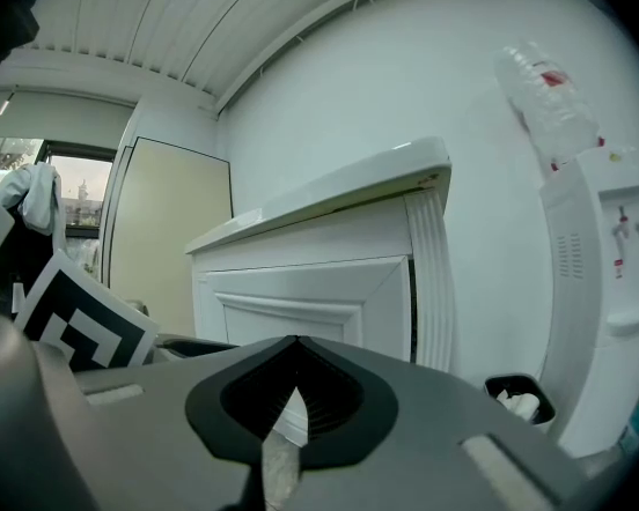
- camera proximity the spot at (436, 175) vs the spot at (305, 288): spot at (436, 175)
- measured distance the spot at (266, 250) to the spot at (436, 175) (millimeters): 384
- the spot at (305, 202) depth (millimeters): 308
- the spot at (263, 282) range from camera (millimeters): 437
